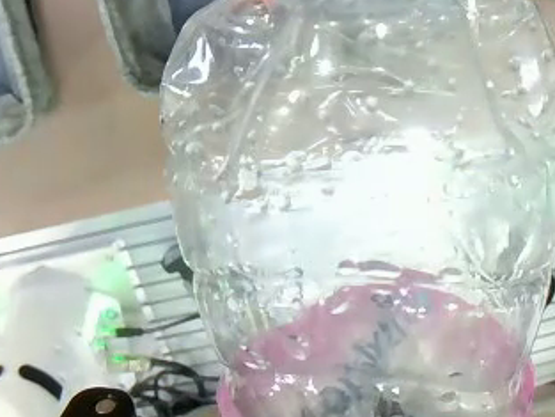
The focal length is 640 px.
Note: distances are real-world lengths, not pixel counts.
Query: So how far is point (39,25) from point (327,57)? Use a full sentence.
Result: The real-world distance between point (39,25) and point (327,57) is approximately 53.7 centimetres.
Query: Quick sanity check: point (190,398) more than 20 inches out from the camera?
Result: yep
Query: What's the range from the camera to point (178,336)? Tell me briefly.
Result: The distance from the camera to point (178,336) is 87.3 centimetres.
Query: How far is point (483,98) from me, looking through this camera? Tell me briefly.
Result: Looking through the camera, point (483,98) is about 8.4 centimetres away.
